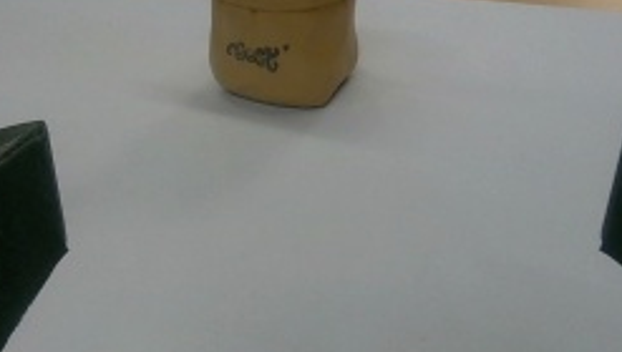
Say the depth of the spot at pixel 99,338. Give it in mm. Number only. 191
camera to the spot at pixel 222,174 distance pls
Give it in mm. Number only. 259
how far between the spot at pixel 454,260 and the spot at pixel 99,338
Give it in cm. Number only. 13.1
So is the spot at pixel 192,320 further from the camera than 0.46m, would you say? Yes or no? no
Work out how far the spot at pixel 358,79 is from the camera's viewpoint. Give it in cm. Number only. 32.3
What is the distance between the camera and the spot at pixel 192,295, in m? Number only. 0.203
